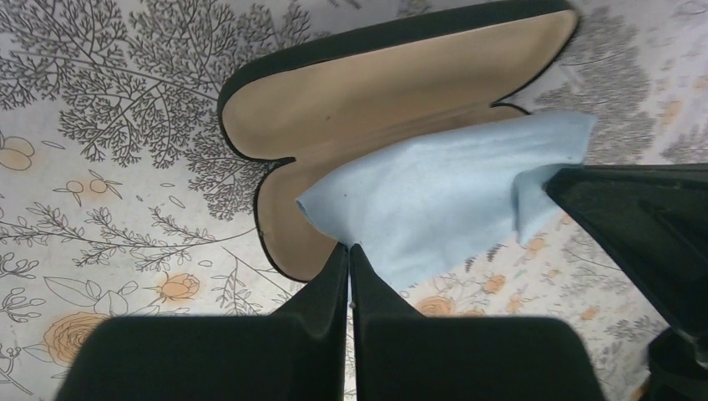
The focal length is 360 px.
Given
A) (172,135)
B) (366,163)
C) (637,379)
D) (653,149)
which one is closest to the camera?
(366,163)

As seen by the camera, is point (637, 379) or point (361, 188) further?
point (637, 379)

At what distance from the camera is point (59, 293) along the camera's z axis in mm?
178

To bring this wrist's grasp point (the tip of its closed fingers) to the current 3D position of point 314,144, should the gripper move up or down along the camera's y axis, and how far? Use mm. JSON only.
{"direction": "up", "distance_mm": 49}

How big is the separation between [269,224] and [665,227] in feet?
0.575

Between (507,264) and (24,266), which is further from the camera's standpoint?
(507,264)

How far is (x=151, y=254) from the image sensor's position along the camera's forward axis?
0.602 ft

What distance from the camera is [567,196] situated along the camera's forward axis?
0.516 feet

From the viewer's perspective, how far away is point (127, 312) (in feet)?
0.634

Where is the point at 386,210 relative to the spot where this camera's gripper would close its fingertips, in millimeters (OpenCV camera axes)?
(15, -16, 3)

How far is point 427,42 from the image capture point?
144 mm

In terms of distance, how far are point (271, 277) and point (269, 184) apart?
2.40 inches

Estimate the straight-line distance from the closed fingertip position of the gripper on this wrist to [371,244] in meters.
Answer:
0.011

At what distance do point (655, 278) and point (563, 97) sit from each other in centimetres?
12.1

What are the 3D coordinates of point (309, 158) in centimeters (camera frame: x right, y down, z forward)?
(-2.3, -2.3, 18.1)

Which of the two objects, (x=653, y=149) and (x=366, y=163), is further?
(x=653, y=149)

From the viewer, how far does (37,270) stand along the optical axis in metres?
0.170

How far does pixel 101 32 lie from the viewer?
138mm

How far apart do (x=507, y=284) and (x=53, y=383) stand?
0.991ft

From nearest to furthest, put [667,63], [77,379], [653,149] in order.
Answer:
[77,379], [667,63], [653,149]

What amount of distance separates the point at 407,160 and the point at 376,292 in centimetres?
6.7

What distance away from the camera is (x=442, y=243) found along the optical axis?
0.170 metres

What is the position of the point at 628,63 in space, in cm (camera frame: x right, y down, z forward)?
(17.0, -8.8, 22.1)

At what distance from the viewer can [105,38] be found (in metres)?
0.139

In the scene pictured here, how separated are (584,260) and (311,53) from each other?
0.933 feet

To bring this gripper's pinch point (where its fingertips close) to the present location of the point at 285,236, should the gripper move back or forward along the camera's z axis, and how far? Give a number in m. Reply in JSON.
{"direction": "forward", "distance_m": 0.045}

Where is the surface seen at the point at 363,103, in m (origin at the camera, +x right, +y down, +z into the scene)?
(0.004, -0.047, 0.167)
